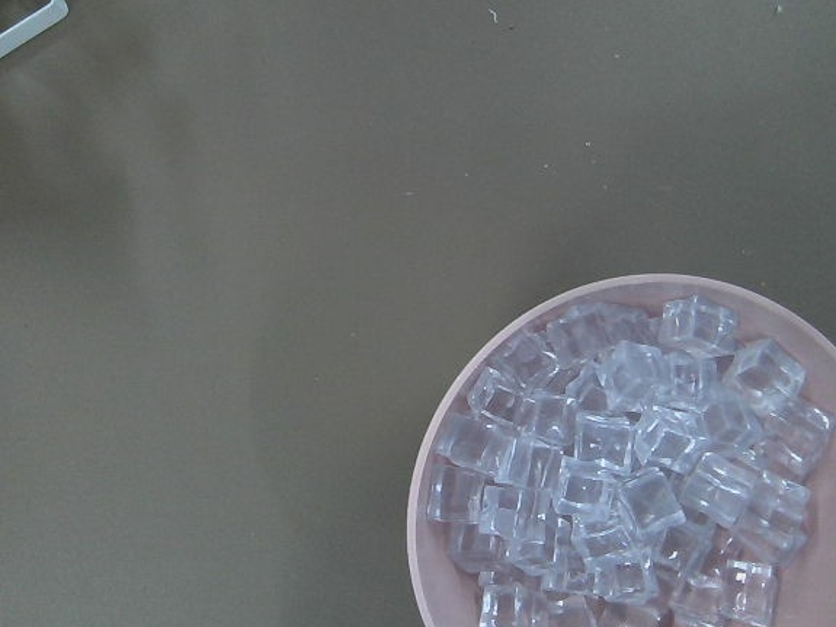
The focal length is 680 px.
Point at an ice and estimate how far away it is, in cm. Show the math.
Location: (762, 373)
Edge pixels: (738, 352), (790, 398)
Size in pixels = √((790 − 738)² + (398 − 352)²) = 69 px
Physical size ≈ 3.0 cm
Depth = focal length × physical size / size in pixels = 680 × 3.0 / 69 = 29.6 cm
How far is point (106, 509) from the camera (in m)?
0.355
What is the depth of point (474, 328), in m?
0.360
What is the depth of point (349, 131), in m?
0.358
